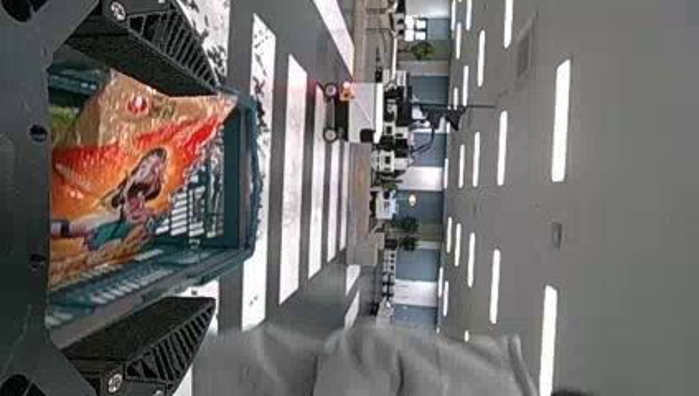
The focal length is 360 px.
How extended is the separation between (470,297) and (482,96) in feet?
15.045

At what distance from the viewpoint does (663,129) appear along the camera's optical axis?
7.607 feet

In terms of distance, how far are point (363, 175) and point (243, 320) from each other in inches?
203.15

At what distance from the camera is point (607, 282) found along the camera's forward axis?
2.812 m

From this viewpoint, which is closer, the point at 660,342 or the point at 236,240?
the point at 236,240

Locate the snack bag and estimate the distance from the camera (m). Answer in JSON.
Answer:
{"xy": [140, 174], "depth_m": 0.291}

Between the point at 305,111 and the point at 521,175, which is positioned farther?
the point at 521,175

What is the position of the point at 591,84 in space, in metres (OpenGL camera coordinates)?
(2.209, 1.021, -3.243)

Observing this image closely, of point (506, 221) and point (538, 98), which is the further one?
point (506, 221)

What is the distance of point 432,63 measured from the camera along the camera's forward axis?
13.494 m

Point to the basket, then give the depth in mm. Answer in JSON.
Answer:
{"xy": [248, 165], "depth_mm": 463}

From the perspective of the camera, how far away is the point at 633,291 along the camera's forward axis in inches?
98.44

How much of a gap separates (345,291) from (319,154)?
333.4cm

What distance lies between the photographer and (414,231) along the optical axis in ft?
47.510

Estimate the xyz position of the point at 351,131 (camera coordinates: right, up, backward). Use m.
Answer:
(0.028, 0.801, -4.402)

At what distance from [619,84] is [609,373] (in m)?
2.263

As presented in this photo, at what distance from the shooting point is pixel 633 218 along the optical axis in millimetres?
2551

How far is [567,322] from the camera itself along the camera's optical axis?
341.7 cm

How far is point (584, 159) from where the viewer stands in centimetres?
329.5
